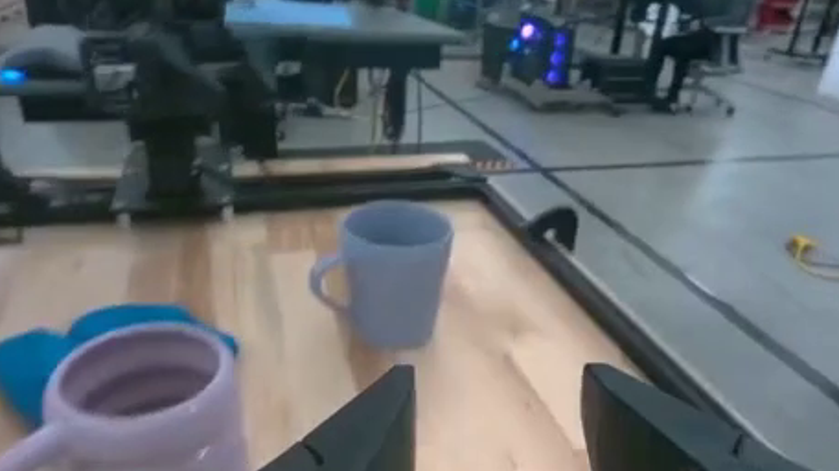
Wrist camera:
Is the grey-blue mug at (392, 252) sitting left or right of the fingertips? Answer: left
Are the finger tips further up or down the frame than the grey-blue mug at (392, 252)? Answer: down
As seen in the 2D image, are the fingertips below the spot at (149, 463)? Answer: no
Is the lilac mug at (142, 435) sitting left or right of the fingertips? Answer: left
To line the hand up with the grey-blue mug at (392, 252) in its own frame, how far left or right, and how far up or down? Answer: left: 47 millimeters, down: 76 millimeters
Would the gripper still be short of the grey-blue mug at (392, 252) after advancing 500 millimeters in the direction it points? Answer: no
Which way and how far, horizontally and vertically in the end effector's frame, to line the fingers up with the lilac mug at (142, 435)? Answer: left: 142 millimeters, down: 99 millimeters
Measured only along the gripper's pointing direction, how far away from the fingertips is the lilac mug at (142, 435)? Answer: about 124 millimeters
